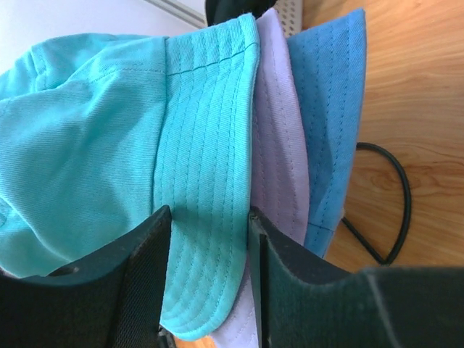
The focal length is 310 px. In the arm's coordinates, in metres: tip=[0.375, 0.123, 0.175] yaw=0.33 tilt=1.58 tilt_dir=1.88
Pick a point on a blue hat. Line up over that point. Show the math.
Blue hat: pixel (104, 133)
Where the gripper would land: (210, 213)
Gap right in the picture ≈ -0.004 m
Gap up in the picture ≈ 0.028 m
Picture right, in the arm's axes = (cos(yaw), sin(yaw)) = (cos(0.33), sin(0.33)) = (0.946, 0.324)
Picture up, in the arm's axes = (-sin(yaw), cos(yaw)) = (-0.324, 0.946)
Move = gap right × picture right + gap up × picture up = -0.004 × (0.946, 0.324) + 0.028 × (-0.324, 0.946) = (-0.013, 0.025) m
New position = tip + move = (0.375, 0.123) + (-0.013, 0.025) = (0.362, 0.148) m
Length of the move = √((-0.013)² + 0.025²) = 0.028 m
Lined up before the move (within 0.02 m)? 0.028 ≥ 0.02, so no
